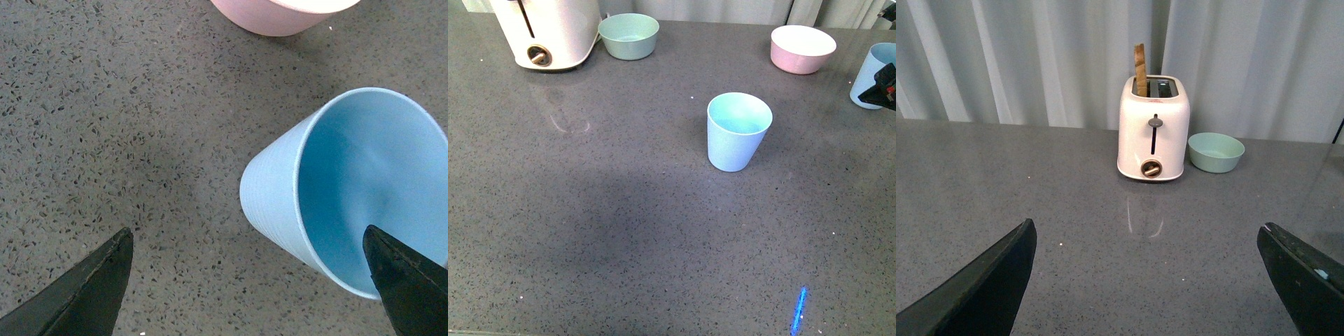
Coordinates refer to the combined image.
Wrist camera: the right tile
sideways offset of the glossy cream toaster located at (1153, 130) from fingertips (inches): right 1.9
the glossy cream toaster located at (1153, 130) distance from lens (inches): 18.9
